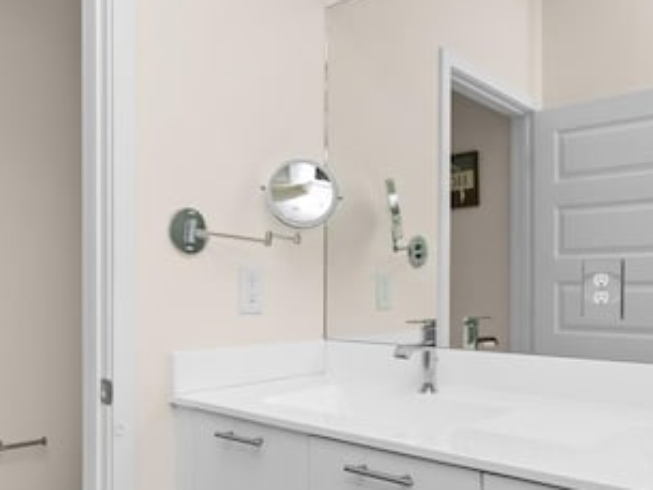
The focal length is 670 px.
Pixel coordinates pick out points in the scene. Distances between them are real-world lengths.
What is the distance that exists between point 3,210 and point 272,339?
1.09 meters

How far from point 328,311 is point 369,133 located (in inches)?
20.8

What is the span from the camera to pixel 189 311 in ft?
5.36

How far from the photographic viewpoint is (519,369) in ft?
5.13

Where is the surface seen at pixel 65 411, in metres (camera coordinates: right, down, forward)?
(-0.94, 0.61, 2.39)

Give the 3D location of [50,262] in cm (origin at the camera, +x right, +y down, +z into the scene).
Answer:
(-96, 7, 240)

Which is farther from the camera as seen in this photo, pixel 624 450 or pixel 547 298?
pixel 547 298

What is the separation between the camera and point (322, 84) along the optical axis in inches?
81.1

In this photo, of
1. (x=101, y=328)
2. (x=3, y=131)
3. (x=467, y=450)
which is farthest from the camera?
(x=3, y=131)

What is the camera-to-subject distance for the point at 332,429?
122 centimetres

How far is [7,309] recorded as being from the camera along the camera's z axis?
89.7 inches

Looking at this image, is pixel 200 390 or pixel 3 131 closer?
pixel 200 390

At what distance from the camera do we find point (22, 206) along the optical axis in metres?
2.35

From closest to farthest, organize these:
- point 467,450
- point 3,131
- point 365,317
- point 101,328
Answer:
point 467,450
point 101,328
point 365,317
point 3,131

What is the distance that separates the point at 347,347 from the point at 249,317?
1.01 feet

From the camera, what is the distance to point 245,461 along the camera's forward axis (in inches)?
55.4

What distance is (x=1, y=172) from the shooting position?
230 centimetres

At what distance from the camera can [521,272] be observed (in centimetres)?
164

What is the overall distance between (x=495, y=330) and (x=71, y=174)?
163 cm

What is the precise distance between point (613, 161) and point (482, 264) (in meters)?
0.40

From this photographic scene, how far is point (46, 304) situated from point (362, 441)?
1596mm

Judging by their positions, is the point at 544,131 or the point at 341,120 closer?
the point at 544,131

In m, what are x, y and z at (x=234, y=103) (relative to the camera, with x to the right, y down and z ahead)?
(-0.23, -0.35, 1.80)
